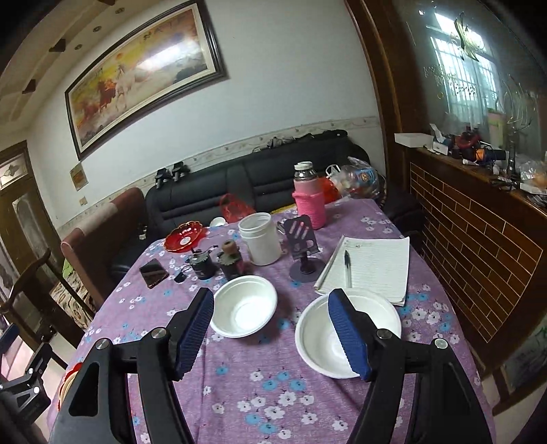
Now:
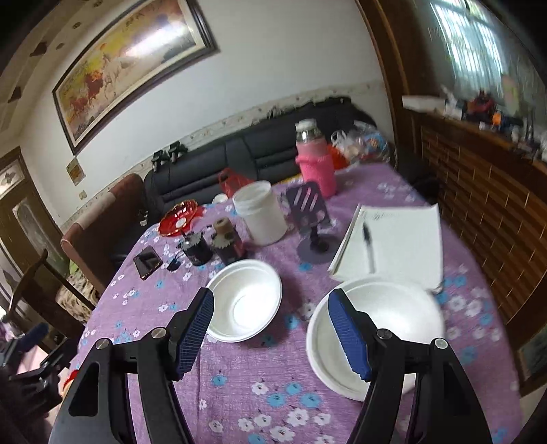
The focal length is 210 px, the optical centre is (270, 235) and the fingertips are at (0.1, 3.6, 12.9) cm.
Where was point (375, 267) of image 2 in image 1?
[352, 284]
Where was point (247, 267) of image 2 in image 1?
[247, 281]
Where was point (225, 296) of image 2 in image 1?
[229, 304]
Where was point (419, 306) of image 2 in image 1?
[386, 315]
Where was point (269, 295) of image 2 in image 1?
[266, 303]
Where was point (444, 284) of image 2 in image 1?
[407, 299]
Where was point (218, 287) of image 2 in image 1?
[224, 296]
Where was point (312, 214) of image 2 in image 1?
[303, 241]
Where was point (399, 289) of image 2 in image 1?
[371, 301]
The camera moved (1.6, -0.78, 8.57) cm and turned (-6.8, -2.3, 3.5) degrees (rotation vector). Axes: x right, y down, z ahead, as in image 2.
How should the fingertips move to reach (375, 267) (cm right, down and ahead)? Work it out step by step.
Match in image 1: (352, 284)
Lens distortion: too large to triangulate
Estimated depth ≈ 29.2 cm
Right of the camera ≈ 16.3 cm
Down from the camera ≈ 4.9 cm
From the fingertips = (right, down, depth) − fingertips = (16.3, 4.9, 29.2) − (0.1, 3.6, 12.9) = (16.2, 1.3, 16.3) cm
Between the fingers? no
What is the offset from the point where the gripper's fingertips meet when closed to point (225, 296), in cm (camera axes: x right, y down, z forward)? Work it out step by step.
Match in image 1: (229, 304)
Lens distortion: too large to triangulate
Estimated depth ≈ 33.5 cm
Right of the camera ≈ -7.4 cm
Down from the camera ≈ 10.1 cm
From the fingertips = (right, down, depth) − fingertips = (-7.4, 10.1, 33.5) − (0.1, 3.6, 12.9) = (-7.5, 6.5, 20.6) cm
Between the fingers? no
